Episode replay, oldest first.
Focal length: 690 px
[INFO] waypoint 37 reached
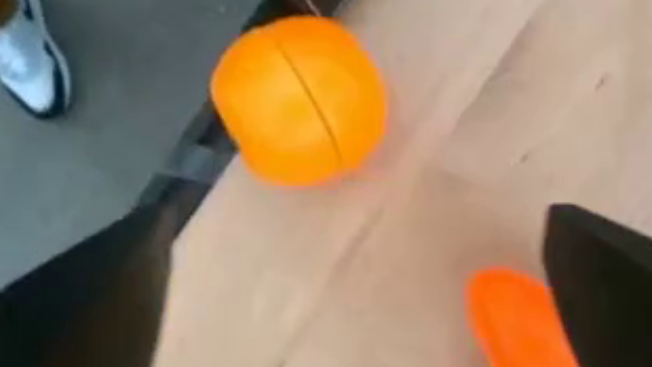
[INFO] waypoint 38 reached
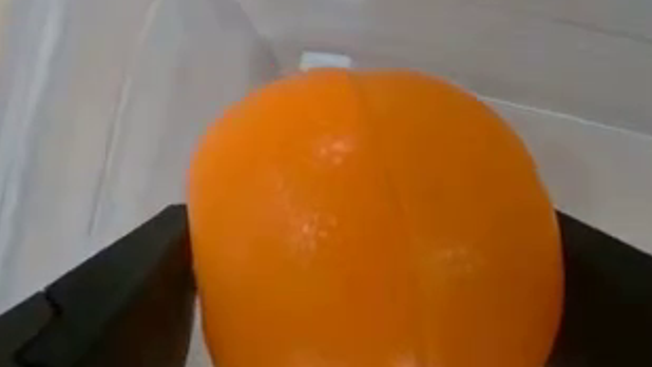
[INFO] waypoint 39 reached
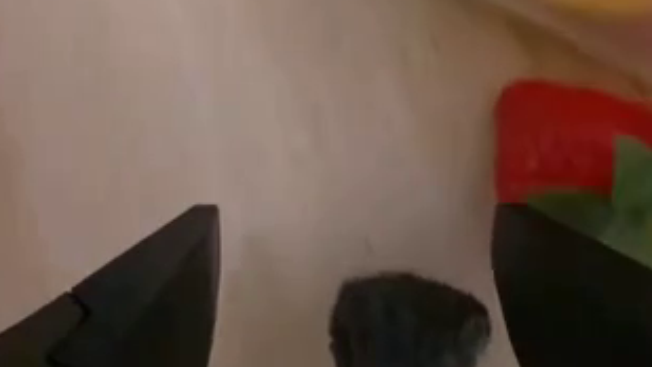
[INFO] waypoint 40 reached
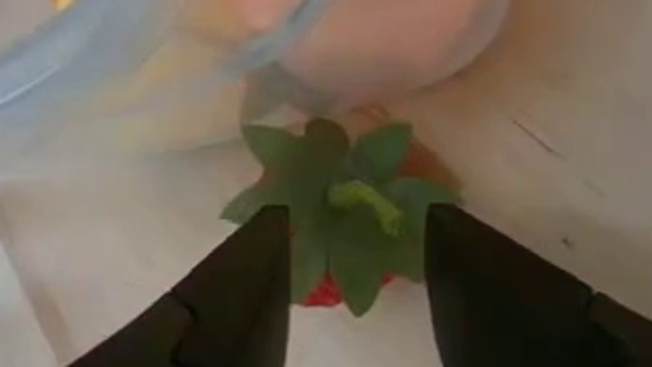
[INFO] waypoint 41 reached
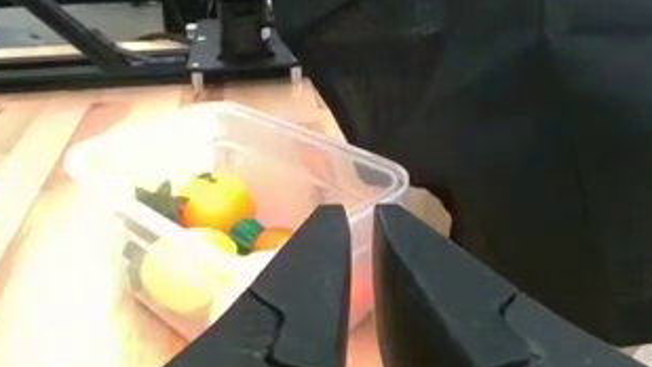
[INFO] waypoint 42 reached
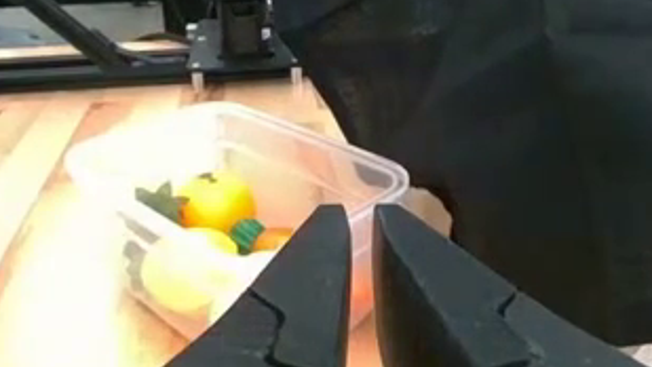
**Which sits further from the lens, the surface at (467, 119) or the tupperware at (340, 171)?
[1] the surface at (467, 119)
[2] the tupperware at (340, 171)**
[2]

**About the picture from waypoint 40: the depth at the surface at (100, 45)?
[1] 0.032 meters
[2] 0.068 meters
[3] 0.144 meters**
[2]

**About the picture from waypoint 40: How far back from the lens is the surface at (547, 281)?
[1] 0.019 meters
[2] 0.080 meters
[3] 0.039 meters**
[2]

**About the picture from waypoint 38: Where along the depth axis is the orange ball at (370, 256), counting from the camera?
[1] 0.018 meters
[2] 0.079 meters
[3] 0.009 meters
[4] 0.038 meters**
[2]

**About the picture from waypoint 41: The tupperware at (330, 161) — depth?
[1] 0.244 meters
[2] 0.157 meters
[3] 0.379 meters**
[3]

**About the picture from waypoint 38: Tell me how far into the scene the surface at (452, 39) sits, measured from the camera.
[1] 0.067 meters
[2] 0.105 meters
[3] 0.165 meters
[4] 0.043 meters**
[3]

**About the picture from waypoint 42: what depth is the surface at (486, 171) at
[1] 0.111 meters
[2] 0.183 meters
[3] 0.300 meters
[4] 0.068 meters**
[3]

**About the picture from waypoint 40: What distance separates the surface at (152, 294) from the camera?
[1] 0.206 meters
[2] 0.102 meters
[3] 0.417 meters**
[1]

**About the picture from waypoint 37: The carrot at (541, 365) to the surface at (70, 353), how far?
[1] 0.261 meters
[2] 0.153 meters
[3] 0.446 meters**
[2]

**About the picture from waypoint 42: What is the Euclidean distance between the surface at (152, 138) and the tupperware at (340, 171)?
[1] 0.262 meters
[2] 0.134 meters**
[2]

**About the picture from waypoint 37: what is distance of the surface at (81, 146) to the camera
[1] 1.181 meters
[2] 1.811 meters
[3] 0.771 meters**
[1]

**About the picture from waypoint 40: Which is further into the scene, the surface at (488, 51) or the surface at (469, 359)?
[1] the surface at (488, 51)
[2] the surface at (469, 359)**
[1]

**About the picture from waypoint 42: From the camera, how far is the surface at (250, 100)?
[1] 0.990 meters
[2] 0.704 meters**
[2]

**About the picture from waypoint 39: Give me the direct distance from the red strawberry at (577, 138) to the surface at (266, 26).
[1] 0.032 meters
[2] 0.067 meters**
[2]

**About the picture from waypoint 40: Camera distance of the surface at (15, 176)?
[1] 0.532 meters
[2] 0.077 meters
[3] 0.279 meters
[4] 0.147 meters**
[3]

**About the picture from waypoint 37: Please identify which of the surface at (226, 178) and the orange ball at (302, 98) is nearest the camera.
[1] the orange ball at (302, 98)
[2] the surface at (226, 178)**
[1]

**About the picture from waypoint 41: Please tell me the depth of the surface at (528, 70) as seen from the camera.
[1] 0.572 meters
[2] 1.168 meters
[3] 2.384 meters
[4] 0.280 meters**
[4]

